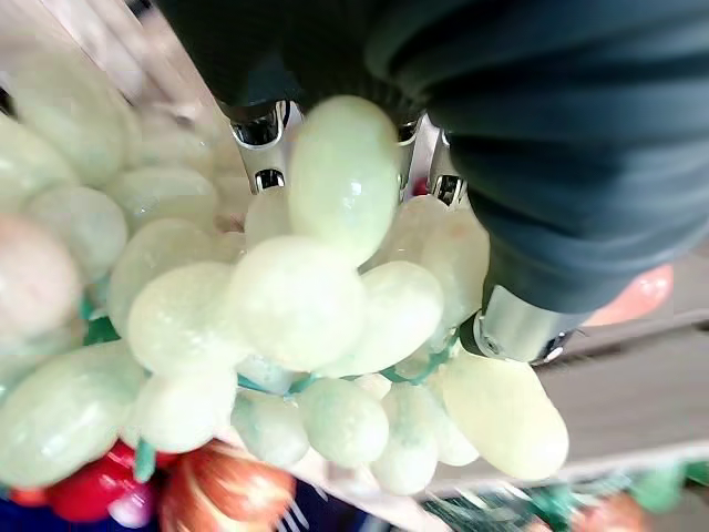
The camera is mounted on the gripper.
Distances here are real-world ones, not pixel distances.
As the crow flies, the spot at pixel (626, 285) to the spot at pixel (73, 375) is 124 millimeters.
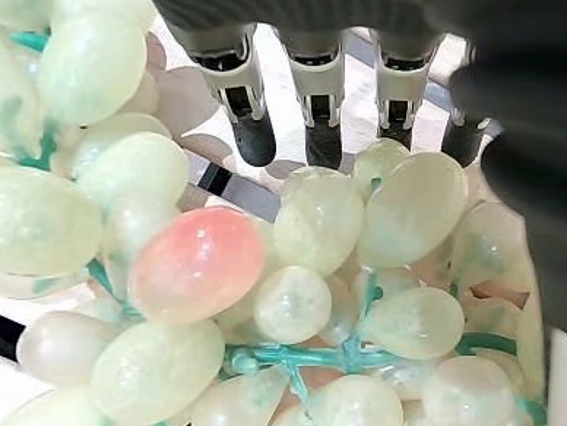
As the crow flies, the spot at pixel (130, 316) to the spot at pixel (300, 193) is 58 millimeters.
